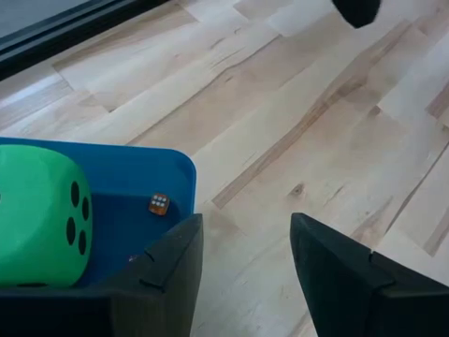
Q1. Which side of the fingers is the orange-red die at [159, 200] on, and how far over?
A1. 6.1 centimetres left

Q2. The orange-red die at [159, 200]: how far in front of the fingers, along the direction the hand points?
A2. about 12.8 centimetres

Q3. How far in the gripper's pointing direction does the big green die at [6, 207] lie beyond the fingertips?
A3. about 5.0 centimetres

Q4. Left or right: where is the big green die at [6, 207] relative to the jaws?
A4. left

